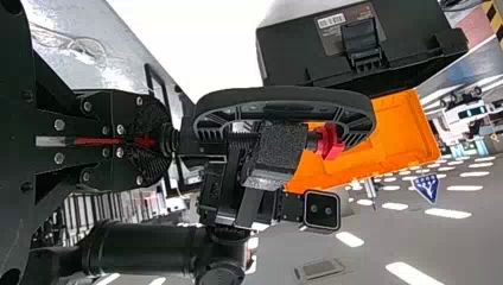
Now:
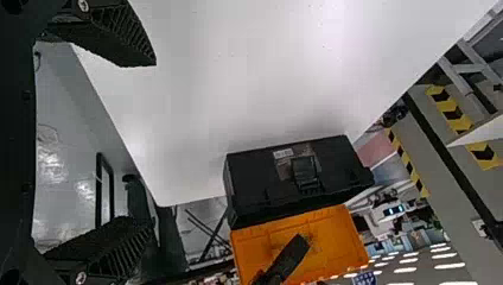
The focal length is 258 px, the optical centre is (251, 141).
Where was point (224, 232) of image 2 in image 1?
hidden
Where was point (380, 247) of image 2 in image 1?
[447, 152]
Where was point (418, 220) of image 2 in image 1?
[501, 123]
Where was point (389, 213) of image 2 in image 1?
[466, 115]
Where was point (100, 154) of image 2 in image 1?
[147, 65]
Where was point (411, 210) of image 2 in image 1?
[495, 112]
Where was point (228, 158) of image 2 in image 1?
[258, 34]
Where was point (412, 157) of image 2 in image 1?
out of view
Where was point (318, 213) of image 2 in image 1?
[378, 103]
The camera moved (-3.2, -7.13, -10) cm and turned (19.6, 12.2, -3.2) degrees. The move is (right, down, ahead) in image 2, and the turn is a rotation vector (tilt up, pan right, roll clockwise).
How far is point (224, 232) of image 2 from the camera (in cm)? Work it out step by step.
Match in image 1: hidden, so can't triangulate
Depth: about 421.0 cm
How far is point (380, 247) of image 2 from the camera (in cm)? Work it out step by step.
Match in image 1: (447, 152)
Lens distortion: small
Corrected for the turn = (447, 152) rotated by (-19.6, -12.2, 3.2) degrees = (379, 247)
Parallax in x = 379 - 380 = -1 px, too small to triangulate
Depth: about 813.1 cm
